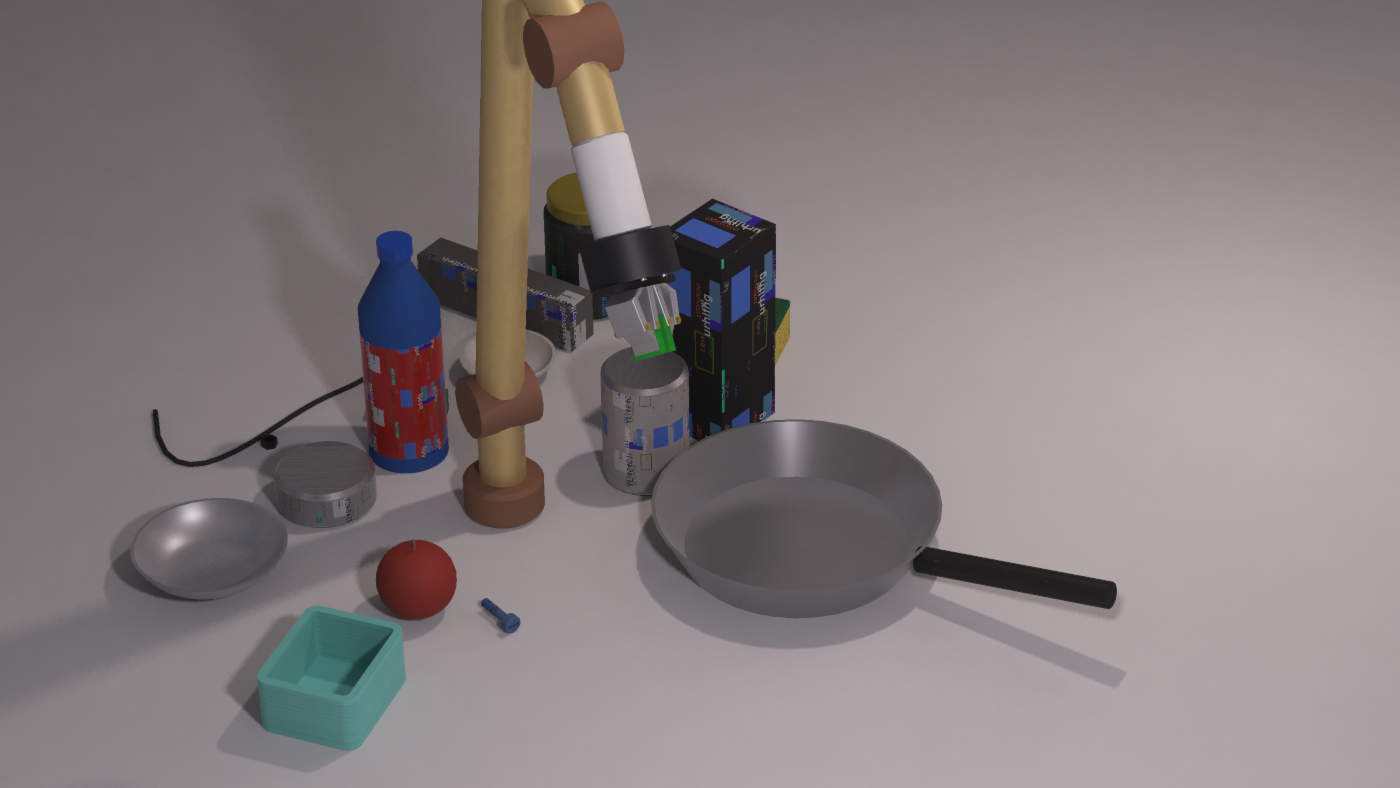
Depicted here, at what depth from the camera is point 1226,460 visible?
2.778 m

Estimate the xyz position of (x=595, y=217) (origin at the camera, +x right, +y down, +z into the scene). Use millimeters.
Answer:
(-75, -127, 2324)

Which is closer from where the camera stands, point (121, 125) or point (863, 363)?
point (863, 363)

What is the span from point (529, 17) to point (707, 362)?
45.5 cm

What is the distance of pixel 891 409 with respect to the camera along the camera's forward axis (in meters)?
2.845

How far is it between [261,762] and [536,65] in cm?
57.7

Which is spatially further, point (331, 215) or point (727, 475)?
point (331, 215)

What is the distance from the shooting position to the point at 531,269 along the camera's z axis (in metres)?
3.040

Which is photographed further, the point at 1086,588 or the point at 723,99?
the point at 723,99

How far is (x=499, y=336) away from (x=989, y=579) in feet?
1.438

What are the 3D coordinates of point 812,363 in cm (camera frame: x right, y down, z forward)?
(10.1, -2.7, 290.6)

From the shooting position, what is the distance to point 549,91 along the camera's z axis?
332.2cm

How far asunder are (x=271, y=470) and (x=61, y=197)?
1.720 ft

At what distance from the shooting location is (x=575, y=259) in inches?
115.17

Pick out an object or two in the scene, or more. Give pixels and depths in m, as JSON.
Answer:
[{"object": "box", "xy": [726, 316], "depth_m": 2.720}]

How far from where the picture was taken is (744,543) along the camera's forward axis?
105.49 inches

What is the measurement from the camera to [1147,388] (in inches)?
112.97

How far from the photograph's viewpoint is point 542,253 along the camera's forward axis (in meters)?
3.063
